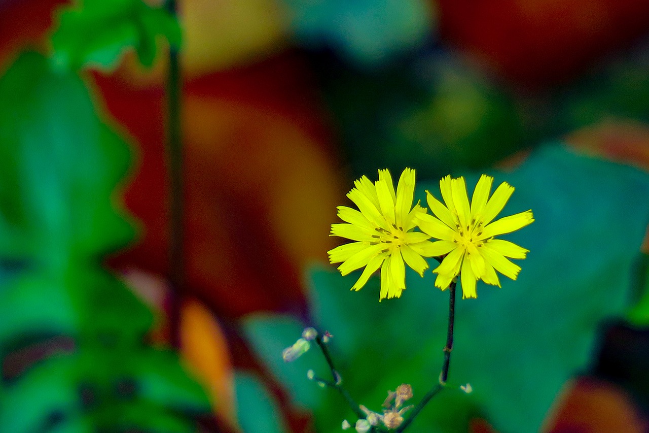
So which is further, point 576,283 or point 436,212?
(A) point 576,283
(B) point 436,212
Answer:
A
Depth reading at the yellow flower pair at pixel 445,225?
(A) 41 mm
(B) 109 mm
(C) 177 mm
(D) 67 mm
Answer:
B
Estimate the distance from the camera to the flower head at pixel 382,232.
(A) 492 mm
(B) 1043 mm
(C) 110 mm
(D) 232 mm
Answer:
C
